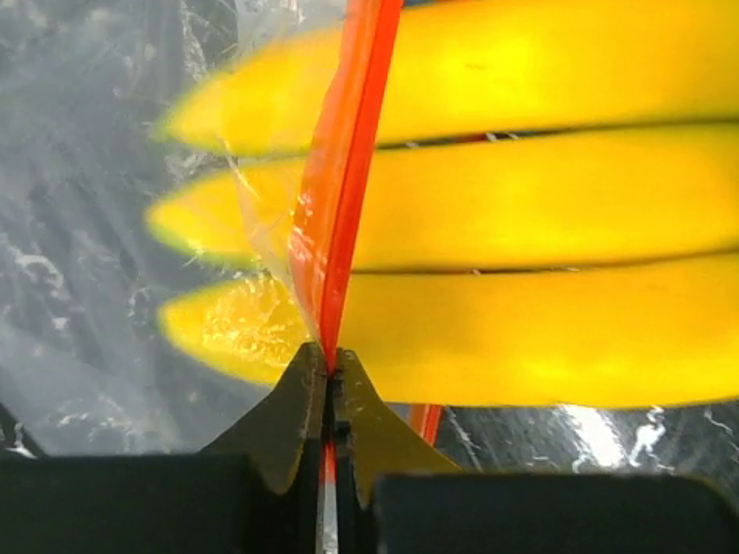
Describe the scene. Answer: A dark gripper is closed on the red-orange edge of a clear plastic bag. Three yellow, banana-like objects lie side by side, partly behind the plastic. The surface below is dark with white marbled veins.
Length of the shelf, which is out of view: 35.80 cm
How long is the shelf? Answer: The shelf is 35.80 cm long.
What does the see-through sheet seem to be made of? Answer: Clear plastic
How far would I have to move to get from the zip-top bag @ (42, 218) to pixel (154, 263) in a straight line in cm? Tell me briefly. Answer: Around 6.9 centimeters, point to point.
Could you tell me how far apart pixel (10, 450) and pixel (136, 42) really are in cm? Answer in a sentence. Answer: The distance is about 22.9 centimeters.
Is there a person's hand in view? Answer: No, there's no hand in view.
